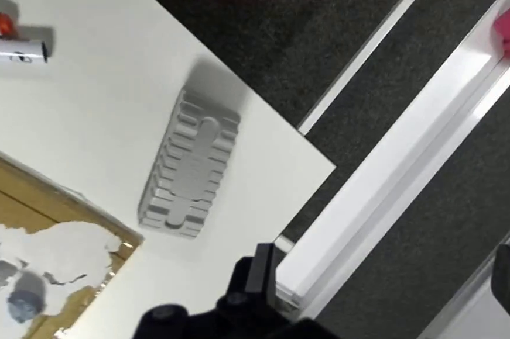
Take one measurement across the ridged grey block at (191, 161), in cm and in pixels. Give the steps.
True size ≈ 12.8 cm
Endpoints: (165, 231), (213, 104)
Size in the image = √((213 − 165)² + (231 − 104)²) = 136 px
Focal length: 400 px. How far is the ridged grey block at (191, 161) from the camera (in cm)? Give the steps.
Distance = focal length × true size ÷ size in the image = 400 × 12.8 ÷ 136 = 37.6 cm
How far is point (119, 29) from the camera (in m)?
0.351
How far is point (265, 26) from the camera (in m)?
1.095
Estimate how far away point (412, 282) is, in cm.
163.7
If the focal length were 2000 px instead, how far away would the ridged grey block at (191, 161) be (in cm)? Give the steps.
Distance = focal length × true size ÷ size in the image = 2000 × 12.8 ÷ 136 = 188.2 cm
